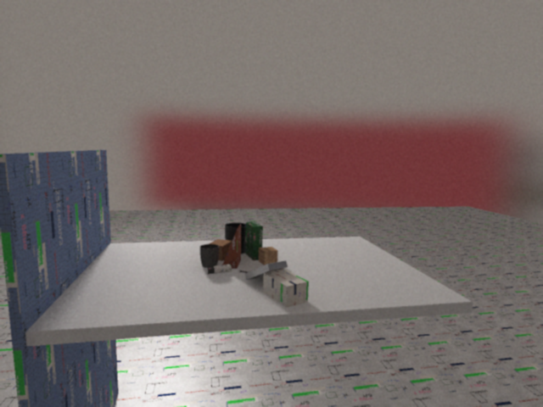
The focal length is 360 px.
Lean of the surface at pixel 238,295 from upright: 90°
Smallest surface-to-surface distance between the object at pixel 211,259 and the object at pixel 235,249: 16 millimeters
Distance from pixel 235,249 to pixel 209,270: 100 millimeters
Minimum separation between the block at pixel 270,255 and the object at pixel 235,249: 58 millimeters
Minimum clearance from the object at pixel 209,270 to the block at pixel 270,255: 112 millimeters
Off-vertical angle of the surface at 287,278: 90°
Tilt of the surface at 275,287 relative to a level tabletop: 90°
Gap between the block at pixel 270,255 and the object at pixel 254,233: 11 millimeters
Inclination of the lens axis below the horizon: 9°
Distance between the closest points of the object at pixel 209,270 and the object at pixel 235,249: 16 millimeters
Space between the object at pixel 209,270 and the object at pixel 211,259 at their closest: 33 millimeters
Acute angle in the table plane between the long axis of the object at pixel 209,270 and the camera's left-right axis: 22°
